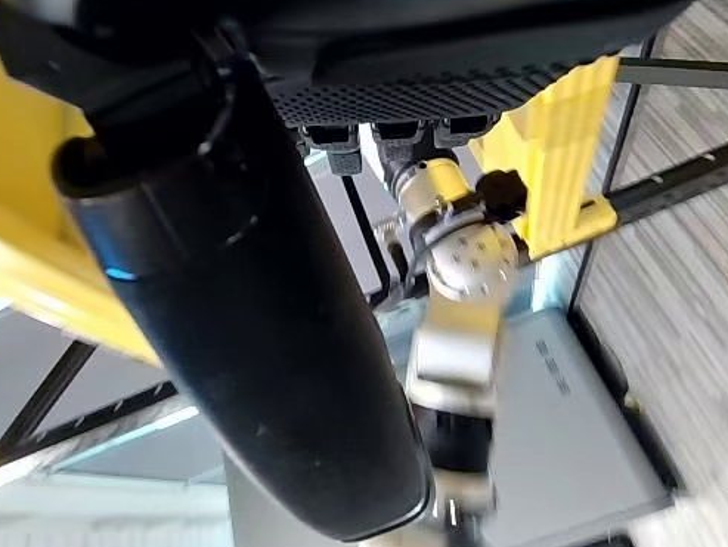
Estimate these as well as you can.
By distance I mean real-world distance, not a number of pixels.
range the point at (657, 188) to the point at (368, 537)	64 centimetres
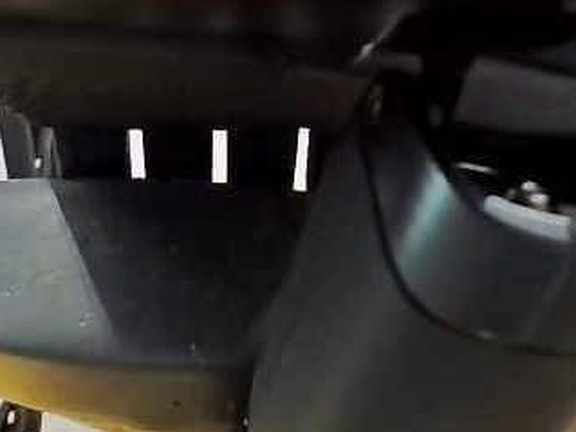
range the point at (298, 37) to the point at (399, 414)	5 centimetres
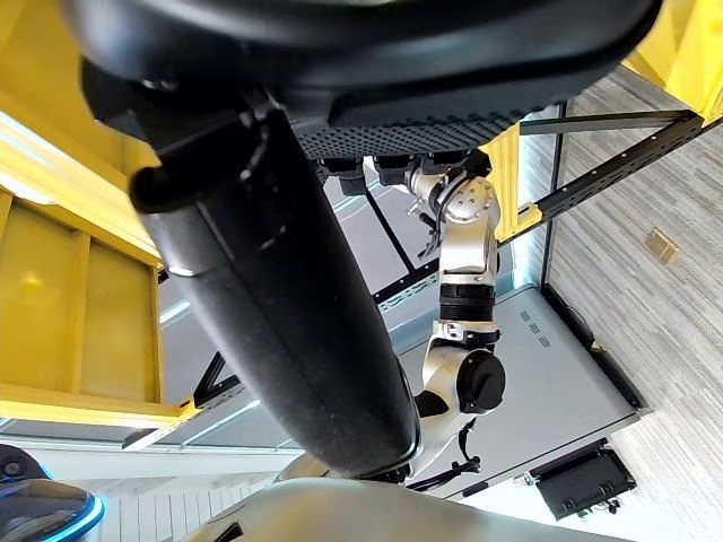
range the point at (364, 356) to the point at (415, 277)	64 centimetres
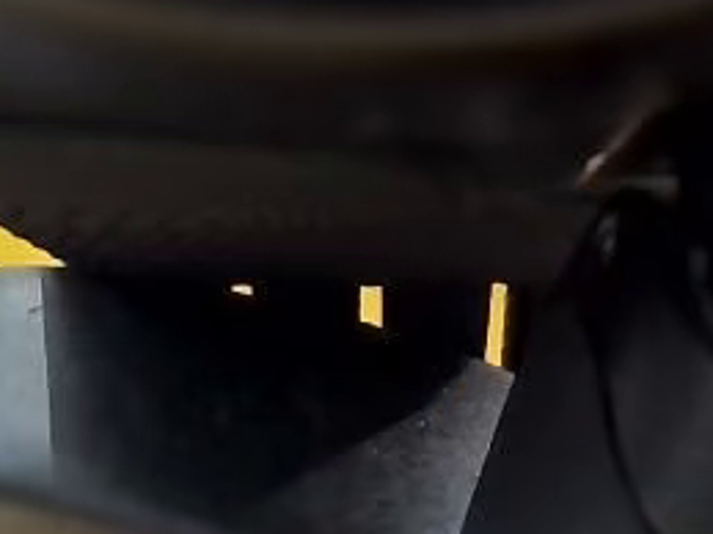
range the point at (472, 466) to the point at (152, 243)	4 centimetres
